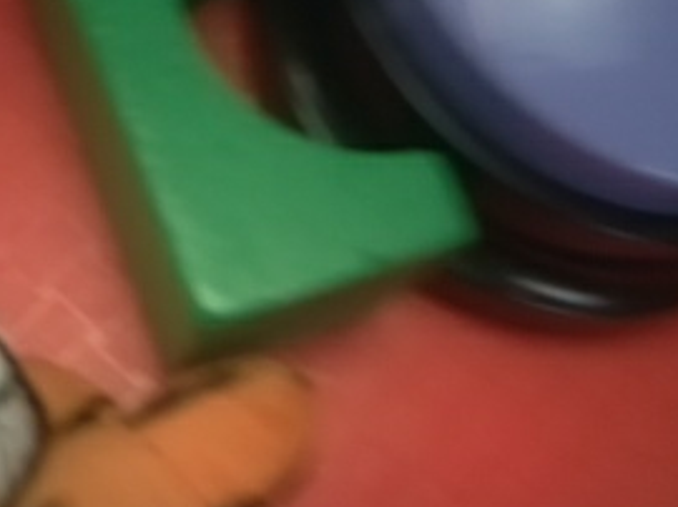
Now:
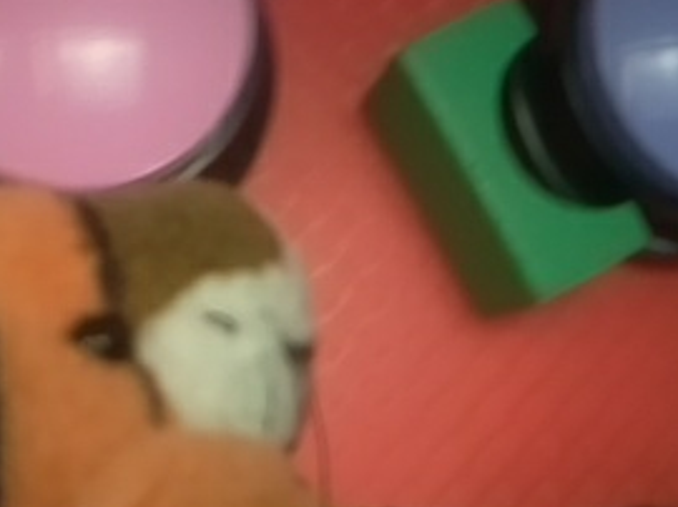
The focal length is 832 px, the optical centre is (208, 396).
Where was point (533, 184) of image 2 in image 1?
[268, 154]
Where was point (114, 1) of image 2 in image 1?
out of view
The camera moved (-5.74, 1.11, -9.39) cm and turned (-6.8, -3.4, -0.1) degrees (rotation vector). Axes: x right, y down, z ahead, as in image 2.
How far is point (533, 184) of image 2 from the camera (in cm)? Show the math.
Same point in image 1: (268, 154)
Lens distortion: small
Corrected for the turn = (268, 154) rotated by (6.8, 3.4, 0.1) degrees = (322, 41)
Disparity in x = 322 − 533 = -211 px
Pixels from centre = 322 − 208 = 114 px
Depth = (focal length × move right − pixels from centre × move ahead) / disparity = (832 × (-5.74) − 114 × (-9.39)) / (-211) = (-4775.68 − (-1070.46)) / (-211) = -3705.22 / (-211) = 17.6 cm
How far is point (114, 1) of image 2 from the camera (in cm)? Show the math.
Same point in image 1: out of view, so can't triangulate
Estimated depth ≈ 16.1 cm
